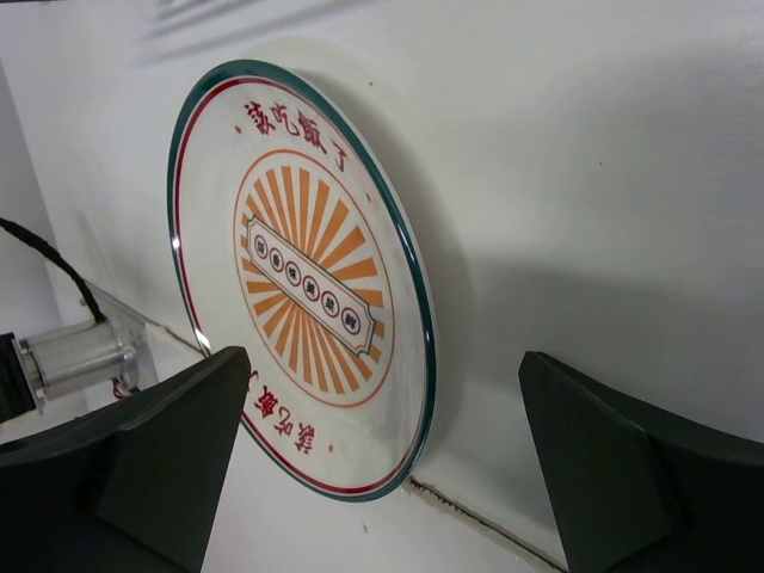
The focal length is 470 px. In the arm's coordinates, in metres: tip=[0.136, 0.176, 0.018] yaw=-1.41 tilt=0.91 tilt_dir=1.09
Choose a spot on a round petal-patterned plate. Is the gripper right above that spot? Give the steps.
Round petal-patterned plate: at (299, 265)
Where the gripper would land: (447, 329)
Gap right in the picture ≈ -0.084 m
Gap up in the picture ≈ 0.007 m
Picture right, in the arm's axes = (cos(yaw), sin(yaw)) = (cos(-1.41), sin(-1.41)) = (0.160, -0.987)
Picture up, in the arm's axes = (-sin(yaw), cos(yaw)) = (0.987, 0.160)
Move = gap right × picture right + gap up × picture up = -0.084 × (0.160, -0.987) + 0.007 × (0.987, 0.160) = (-0.007, 0.084) m
Goal = tip + move = (0.136, 0.176) + (-0.007, 0.084) = (0.129, 0.260) m
Length of the move = √((-0.007)² + 0.084²) = 0.084 m
Lined up (within 0.02 m)? 0.084 ≥ 0.02, so no
